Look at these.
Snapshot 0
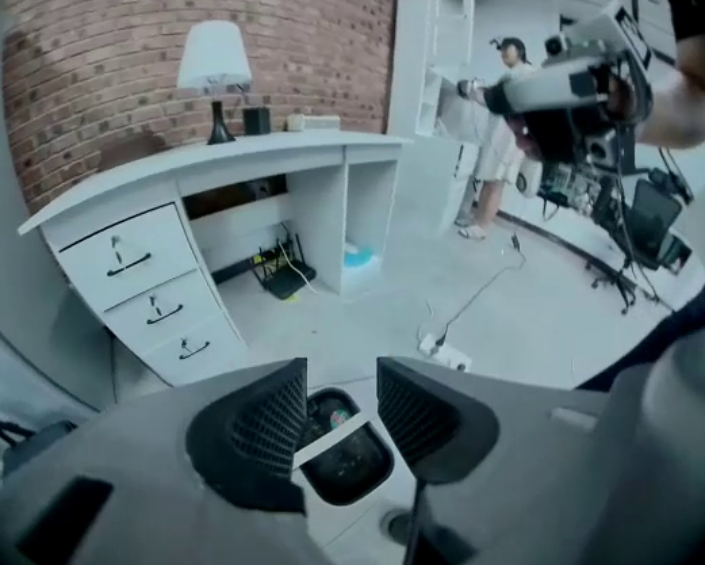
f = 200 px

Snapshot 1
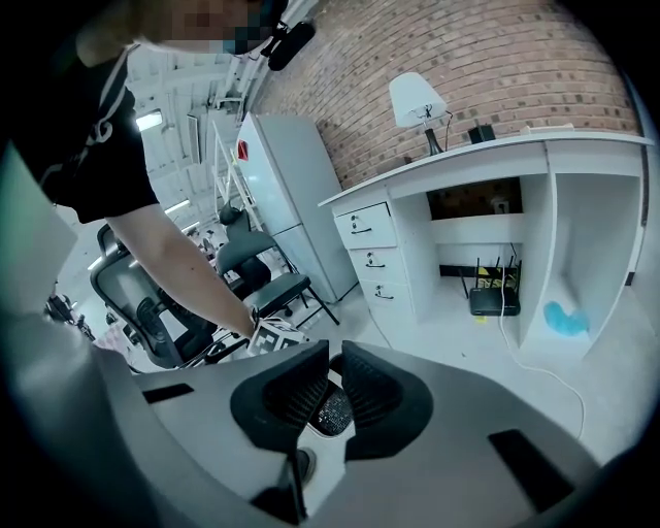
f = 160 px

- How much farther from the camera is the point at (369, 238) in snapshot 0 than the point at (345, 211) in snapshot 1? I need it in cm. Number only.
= 45.7
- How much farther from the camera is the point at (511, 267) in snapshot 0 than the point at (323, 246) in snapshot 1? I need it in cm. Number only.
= 22.9
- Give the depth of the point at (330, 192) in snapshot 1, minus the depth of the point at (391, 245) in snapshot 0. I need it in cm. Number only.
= -30.3
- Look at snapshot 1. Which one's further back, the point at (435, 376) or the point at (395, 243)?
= point at (395, 243)
